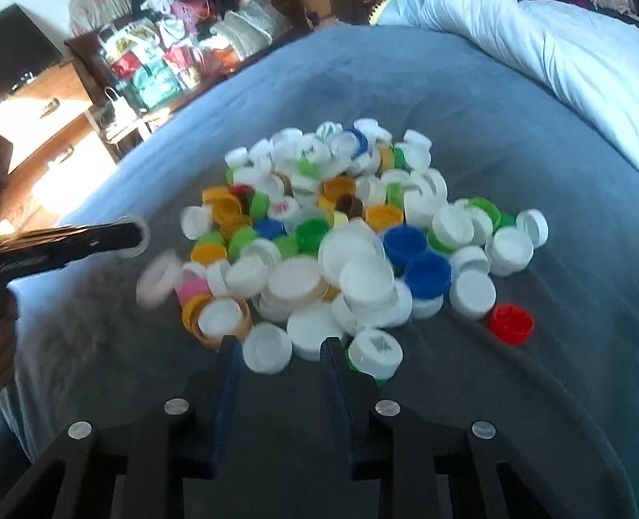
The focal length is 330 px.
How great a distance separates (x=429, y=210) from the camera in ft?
0.75

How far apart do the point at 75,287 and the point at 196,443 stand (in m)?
0.33

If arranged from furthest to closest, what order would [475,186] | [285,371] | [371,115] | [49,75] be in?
[49,75] > [371,115] > [475,186] > [285,371]

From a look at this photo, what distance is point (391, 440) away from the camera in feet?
0.22

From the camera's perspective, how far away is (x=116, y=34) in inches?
39.06

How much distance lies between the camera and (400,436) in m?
0.07

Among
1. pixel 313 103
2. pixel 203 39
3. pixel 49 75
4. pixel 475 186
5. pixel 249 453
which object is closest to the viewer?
pixel 249 453

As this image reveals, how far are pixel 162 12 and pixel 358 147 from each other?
5.212 feet

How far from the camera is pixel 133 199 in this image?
1.300 ft

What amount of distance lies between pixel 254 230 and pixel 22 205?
3.323ft

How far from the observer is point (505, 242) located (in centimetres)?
20.7

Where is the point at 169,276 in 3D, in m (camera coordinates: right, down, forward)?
(-0.126, 0.014, 0.251)

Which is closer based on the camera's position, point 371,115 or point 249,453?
point 249,453

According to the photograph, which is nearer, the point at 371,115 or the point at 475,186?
the point at 475,186

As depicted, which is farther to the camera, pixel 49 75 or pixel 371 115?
pixel 49 75

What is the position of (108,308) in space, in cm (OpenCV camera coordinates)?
(-19.4, 4.6, 25.2)

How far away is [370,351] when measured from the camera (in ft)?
0.55

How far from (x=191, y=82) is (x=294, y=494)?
5.077ft

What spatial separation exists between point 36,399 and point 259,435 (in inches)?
8.86

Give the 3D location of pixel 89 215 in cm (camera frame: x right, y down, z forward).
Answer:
(-34.4, -6.8, 39.7)

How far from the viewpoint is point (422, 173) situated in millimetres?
276

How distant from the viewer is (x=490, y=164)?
0.31 metres

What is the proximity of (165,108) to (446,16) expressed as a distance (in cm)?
109.6
